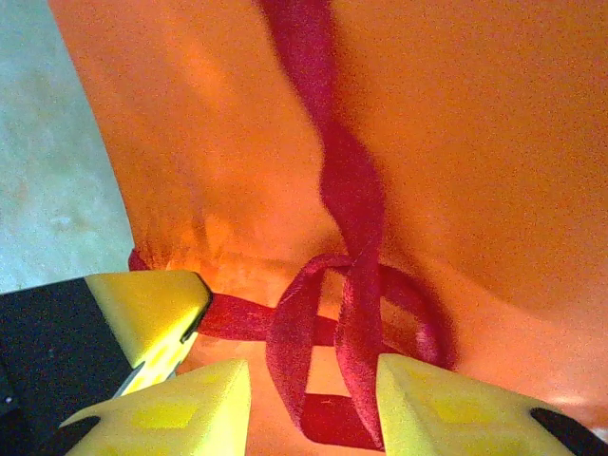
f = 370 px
Depth of the point at (427,400) from the viewer? In mm, please. 68 mm
What's the camera depth reading for the point at (376,199)? In mm, please. 118 mm
Compute the depth of the point at (87,358) in camera coordinates. In mm, please. 114 mm
Find the distance between the point at (420,277) and the camera. In mm, please. 123 mm
I need to know: is the point at (139,374) nearer the camera than the point at (10,116) is? Yes
Give an estimate of the distance between the point at (87,358) and the point at (139,374). In mm, please. 16 mm
So is the point at (86,199) further from the camera than 300 mm, would you say? No
